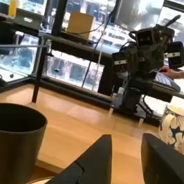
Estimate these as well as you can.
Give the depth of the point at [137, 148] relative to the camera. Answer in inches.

17.9 in, roughly.

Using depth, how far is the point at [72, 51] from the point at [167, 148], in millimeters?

They're about 1139 mm apart.

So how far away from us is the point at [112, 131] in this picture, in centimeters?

Roughly 50.3 cm from the viewpoint.

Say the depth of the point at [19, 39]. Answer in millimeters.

Around 2436 mm.

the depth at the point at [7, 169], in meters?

Somewhere near 0.233 m.

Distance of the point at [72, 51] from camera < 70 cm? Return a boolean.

false

